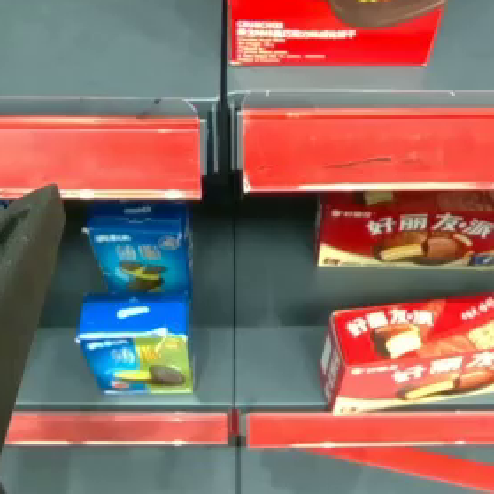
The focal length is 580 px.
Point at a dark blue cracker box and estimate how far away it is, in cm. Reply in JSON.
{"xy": [133, 331], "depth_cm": 46.6}
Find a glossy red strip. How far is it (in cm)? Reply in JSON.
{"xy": [487, 478], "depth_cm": 85.0}
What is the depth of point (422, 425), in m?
0.555
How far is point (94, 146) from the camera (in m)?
0.259
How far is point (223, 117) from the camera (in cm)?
26.2
